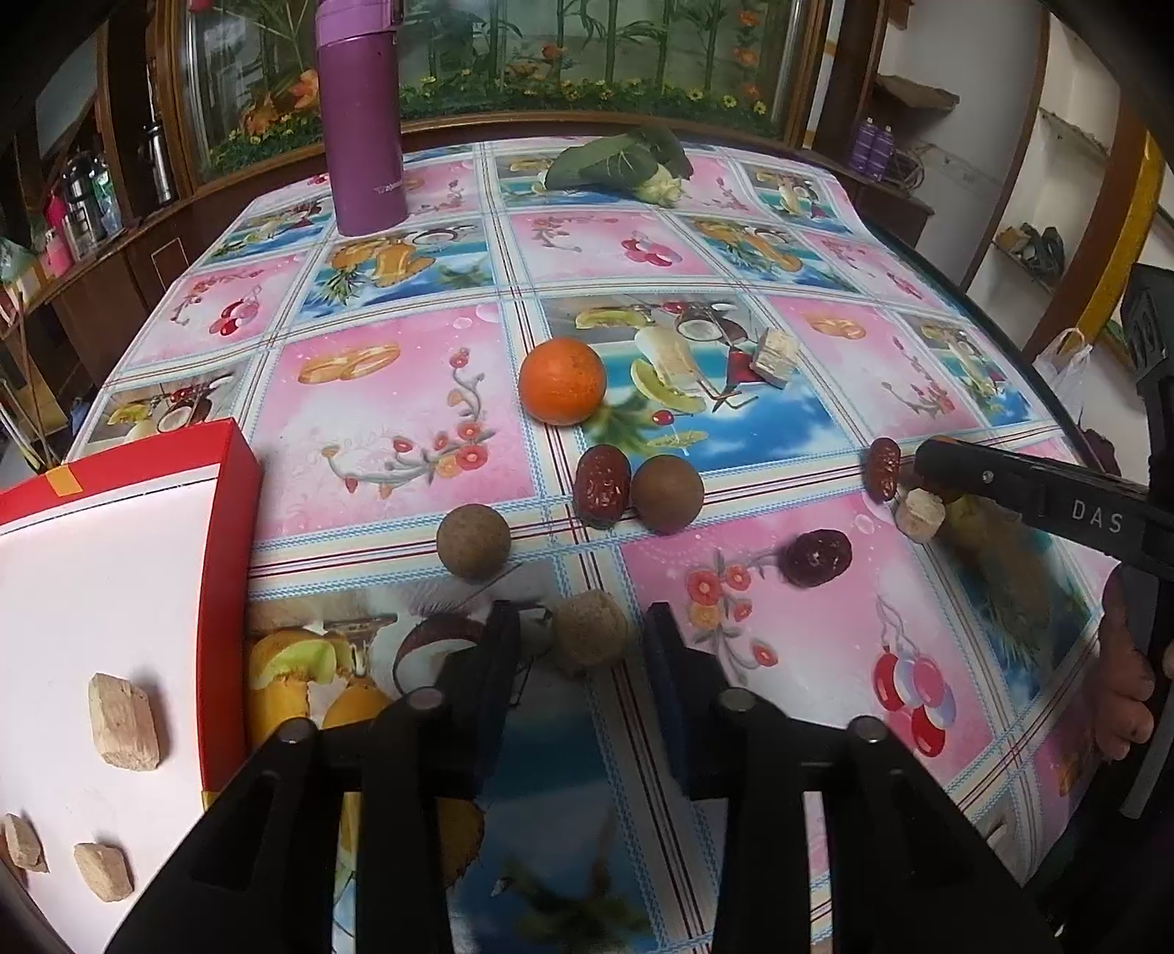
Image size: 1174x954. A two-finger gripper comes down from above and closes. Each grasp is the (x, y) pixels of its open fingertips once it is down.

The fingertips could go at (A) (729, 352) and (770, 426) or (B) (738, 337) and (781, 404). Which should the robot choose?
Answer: B

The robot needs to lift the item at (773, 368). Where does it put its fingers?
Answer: [[730, 350], [807, 388]]

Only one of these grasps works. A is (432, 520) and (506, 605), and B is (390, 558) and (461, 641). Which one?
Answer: A

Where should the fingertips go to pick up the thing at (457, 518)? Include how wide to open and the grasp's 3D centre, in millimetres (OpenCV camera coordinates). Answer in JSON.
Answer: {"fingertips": [[408, 572], [545, 535]], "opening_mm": 45, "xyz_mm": [-33, 18, 137]}

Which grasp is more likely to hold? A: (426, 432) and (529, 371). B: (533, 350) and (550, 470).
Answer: B

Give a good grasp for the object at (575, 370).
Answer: [[496, 378], [632, 428]]

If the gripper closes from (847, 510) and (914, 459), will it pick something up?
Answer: Yes

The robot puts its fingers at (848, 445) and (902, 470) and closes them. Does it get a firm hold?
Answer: Yes

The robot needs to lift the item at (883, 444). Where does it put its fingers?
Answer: [[847, 454], [904, 479]]

